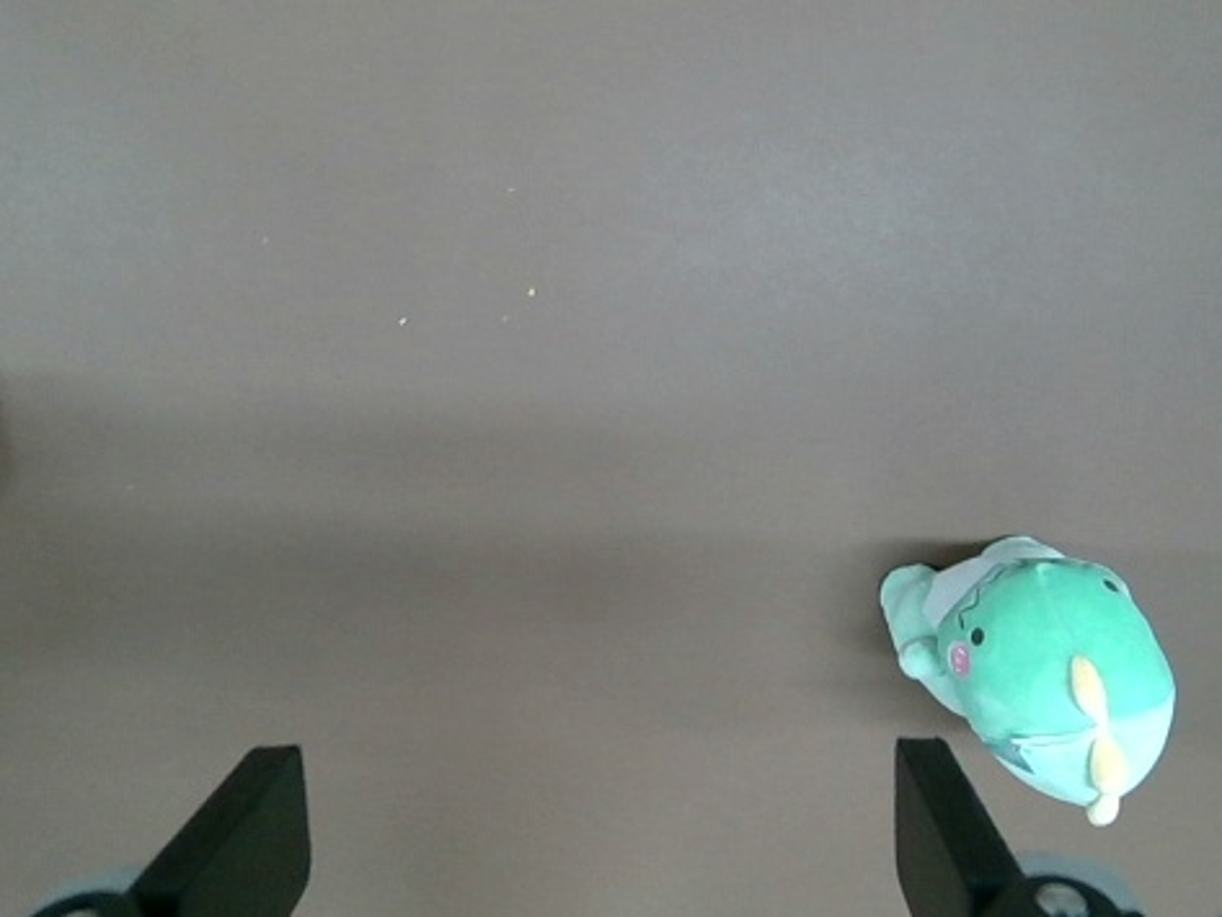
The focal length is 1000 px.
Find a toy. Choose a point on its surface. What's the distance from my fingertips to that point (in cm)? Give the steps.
Where the fingertips would meet: pixel (601, 760), depth ≈ 16.4 cm
Toy: pixel (1026, 639), depth ≈ 45.2 cm
Forward = object depth - fingertip depth = 45.2 - 16.4 = 28.8 cm
Right of the fingertips ≈ 17.4 cm
Down from the fingertips ≈ 5.0 cm
Distance = sqrt(forward^2 + right^2 + down^2) = sqrt(28.8^2 + 17.4^2 + 5.0^2) = 34.0 cm
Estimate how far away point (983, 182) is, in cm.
59.7
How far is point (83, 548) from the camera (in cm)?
63.7
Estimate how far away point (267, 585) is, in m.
0.64
